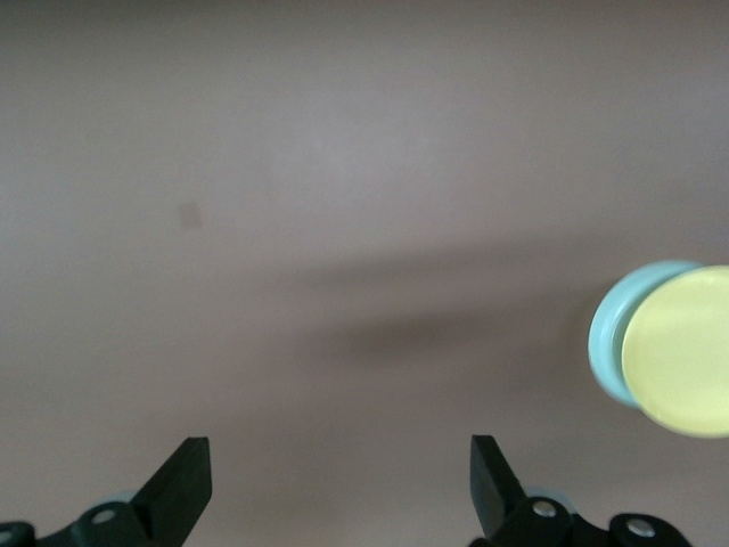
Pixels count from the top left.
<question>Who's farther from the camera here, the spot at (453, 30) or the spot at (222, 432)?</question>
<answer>spot at (222, 432)</answer>
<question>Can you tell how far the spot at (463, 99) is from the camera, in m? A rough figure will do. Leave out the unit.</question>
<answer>0.48</answer>
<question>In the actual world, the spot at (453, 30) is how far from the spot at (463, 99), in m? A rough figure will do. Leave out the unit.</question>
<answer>0.07</answer>
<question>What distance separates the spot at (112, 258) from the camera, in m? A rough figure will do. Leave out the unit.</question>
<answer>0.52</answer>
